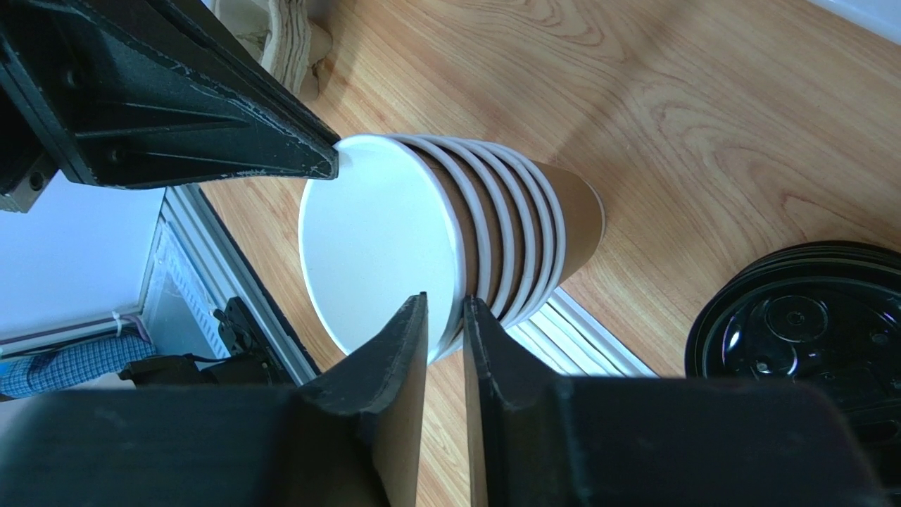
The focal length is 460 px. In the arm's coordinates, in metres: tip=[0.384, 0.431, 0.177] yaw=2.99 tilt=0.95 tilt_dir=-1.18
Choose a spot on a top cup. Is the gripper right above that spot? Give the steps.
Top cup: at (365, 238)
Where the gripper would land: (573, 264)
Offset right in the image ~ -0.052 m
Offset up in the image ~ 0.018 m
Image right, in the arm's axes = (cos(yaw), sin(yaw)) = (cos(2.99), sin(2.99)) = (-0.989, 0.151)
Image up, in the arm's axes = (-sin(yaw), cos(yaw)) = (-0.151, -0.989)
Move = offset right * image right + offset up * image up = -0.052 * (-0.989, 0.151) + 0.018 * (-0.151, -0.989) = (0.049, -0.026) m
New position = tip + move = (0.384, 0.431) + (0.049, -0.026) = (0.433, 0.405) m
Distance to move = sqrt(0.049**2 + (-0.026)**2) = 0.055 m
Lined up (within 0.02 m)? 0.055 >= 0.02, so no
